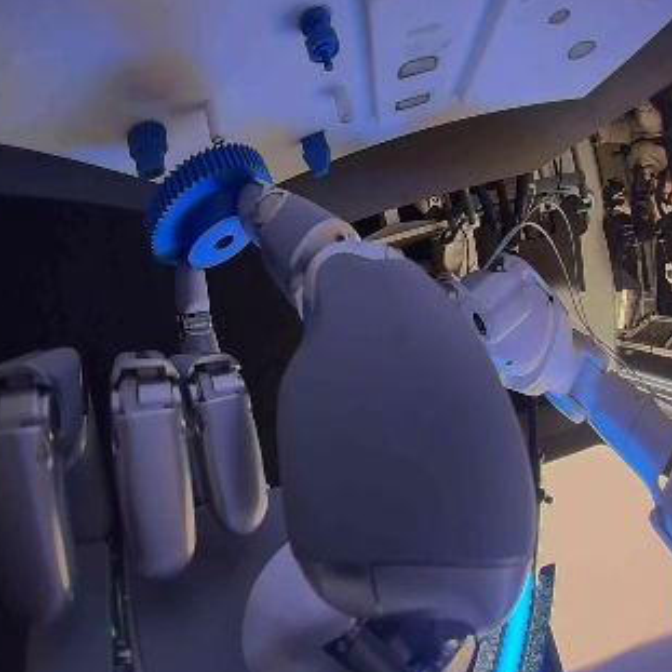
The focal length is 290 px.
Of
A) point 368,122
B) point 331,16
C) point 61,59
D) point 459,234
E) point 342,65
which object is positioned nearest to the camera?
point 61,59

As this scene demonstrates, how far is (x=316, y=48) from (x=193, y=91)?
6.2 centimetres

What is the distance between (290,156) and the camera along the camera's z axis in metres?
0.220

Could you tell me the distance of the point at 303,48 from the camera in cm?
11.1

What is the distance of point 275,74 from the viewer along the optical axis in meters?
0.122

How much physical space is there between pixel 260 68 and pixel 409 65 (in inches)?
3.15

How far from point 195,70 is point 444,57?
0.421 ft

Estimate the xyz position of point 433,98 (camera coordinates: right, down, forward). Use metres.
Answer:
(0.072, -0.126, 0.171)

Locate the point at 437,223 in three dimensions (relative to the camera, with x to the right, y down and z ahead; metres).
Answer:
(0.553, -0.466, 1.488)

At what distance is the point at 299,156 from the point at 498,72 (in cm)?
15.9

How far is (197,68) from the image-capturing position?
0.317 feet

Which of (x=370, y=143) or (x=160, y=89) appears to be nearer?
(x=160, y=89)

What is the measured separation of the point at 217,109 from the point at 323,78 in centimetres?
6.0

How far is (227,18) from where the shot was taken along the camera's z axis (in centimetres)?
7.9

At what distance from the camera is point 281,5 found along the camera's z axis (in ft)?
0.273

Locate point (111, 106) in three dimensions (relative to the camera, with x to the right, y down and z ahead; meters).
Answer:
(-0.098, -0.086, 0.089)

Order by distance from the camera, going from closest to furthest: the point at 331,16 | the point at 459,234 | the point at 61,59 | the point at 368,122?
the point at 61,59, the point at 331,16, the point at 368,122, the point at 459,234

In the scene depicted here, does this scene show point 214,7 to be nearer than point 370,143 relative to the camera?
Yes

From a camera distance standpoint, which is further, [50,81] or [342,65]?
[342,65]

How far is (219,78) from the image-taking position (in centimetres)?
10.9

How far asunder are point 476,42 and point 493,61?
2.3 cm

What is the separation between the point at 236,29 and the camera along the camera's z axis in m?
0.086

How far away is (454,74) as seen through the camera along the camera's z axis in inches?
5.80
